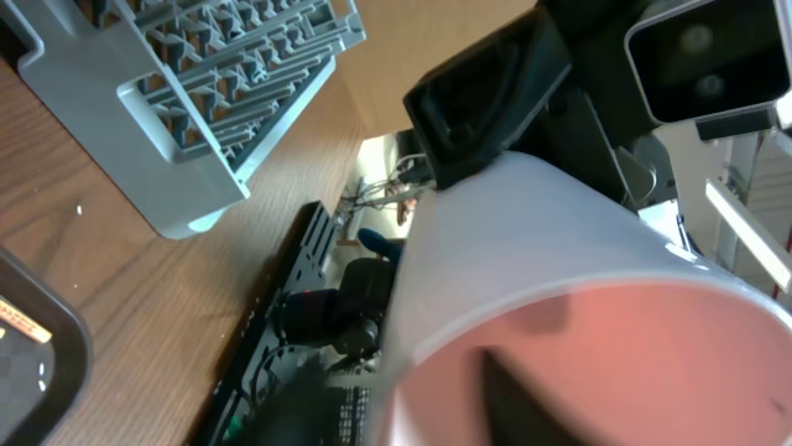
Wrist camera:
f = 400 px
Camera frame vertical offset sign from the tool axis for the black tray at column 45, row 369:
down
the black tray at column 45, row 369 sideways distance from gripper (mm):
227 left
gripper advance needed to reach the black tray at column 45, row 369 (mm):
117
